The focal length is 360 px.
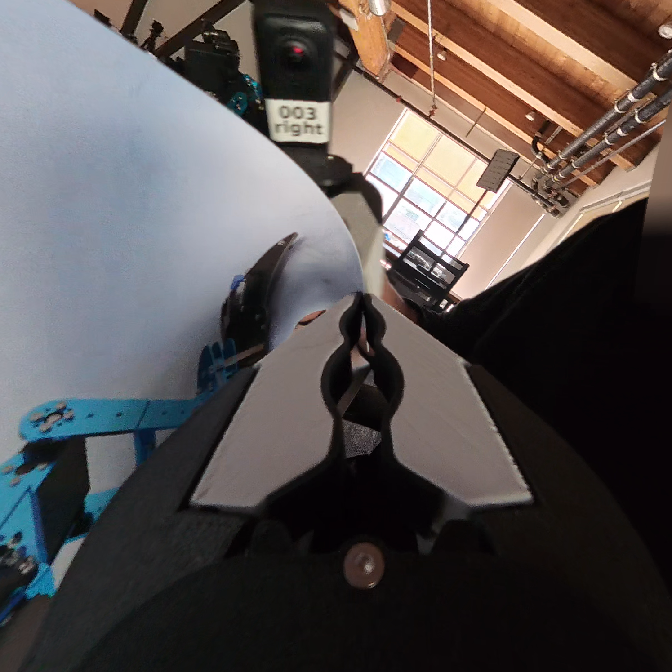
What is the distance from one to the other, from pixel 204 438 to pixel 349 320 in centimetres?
5.7

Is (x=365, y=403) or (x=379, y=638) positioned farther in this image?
(x=365, y=403)

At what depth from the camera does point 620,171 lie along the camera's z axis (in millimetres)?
4432

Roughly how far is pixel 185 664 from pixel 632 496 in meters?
0.253

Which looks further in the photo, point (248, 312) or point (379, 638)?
point (248, 312)

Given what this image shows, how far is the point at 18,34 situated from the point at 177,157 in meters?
0.039

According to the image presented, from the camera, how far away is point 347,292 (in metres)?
0.151

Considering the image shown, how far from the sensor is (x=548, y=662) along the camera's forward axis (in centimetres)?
4.1

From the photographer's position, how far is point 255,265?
13.2 centimetres

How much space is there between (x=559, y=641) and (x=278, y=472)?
48mm

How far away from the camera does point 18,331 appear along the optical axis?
0.091 meters

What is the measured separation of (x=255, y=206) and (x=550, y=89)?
5.603 metres

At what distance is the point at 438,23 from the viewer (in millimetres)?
4336

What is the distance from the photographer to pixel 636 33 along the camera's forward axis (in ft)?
9.475

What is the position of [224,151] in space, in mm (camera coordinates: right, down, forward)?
(-33, -56, 112)

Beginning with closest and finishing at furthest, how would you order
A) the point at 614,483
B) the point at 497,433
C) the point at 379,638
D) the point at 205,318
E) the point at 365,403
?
the point at 379,638 → the point at 497,433 → the point at 205,318 → the point at 614,483 → the point at 365,403

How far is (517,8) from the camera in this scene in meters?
3.146

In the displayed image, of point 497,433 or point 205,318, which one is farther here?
point 205,318

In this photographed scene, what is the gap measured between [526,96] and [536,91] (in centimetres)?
12.7

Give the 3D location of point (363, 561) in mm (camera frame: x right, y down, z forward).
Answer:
(4, 33, 53)

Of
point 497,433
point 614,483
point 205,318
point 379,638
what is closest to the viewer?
point 379,638

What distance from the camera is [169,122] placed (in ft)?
0.327

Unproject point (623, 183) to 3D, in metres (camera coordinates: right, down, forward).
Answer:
(3.489, -1.853, 4.060)
